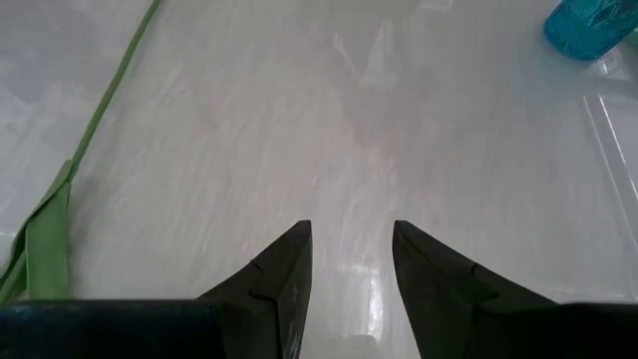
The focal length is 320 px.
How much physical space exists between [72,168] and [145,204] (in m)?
0.05

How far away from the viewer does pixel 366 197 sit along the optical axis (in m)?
0.22

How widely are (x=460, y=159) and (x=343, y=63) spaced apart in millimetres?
123

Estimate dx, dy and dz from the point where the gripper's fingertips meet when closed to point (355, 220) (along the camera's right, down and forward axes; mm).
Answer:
(10, 8, 102)

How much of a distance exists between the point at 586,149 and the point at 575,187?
4.4 centimetres

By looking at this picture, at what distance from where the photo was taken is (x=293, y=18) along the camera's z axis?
0.934 feet

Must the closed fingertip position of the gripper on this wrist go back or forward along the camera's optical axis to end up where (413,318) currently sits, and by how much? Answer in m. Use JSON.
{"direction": "back", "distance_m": 0.022}

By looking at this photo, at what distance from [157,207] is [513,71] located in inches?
12.45

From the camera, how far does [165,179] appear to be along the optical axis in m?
0.20

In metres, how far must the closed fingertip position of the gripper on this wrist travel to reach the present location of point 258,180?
0.12

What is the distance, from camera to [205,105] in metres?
0.23

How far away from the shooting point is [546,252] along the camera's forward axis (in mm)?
221

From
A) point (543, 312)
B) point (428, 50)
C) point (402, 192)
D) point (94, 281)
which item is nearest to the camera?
point (543, 312)

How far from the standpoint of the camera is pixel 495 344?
0.05m

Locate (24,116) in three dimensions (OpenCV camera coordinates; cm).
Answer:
(-19.5, -4.2, 20.7)

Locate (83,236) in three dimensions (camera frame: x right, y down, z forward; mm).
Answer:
(-136, 32, 180)

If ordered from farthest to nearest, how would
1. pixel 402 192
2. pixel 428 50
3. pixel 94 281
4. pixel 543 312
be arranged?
1. pixel 428 50
2. pixel 402 192
3. pixel 94 281
4. pixel 543 312

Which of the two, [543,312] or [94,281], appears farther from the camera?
[94,281]

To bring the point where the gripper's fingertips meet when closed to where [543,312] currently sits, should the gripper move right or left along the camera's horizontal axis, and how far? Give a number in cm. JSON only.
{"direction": "right", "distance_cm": 1.9}

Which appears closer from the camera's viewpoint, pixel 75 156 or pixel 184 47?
pixel 75 156

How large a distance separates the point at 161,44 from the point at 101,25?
0.05 m

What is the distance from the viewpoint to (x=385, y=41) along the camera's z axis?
288 millimetres

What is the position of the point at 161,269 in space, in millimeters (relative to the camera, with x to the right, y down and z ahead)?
(-90, 50, 179)

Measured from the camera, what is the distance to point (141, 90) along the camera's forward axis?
230 mm

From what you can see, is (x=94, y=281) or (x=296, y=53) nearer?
(x=94, y=281)

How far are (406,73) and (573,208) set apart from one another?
0.17 metres

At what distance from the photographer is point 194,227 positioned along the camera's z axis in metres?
0.19
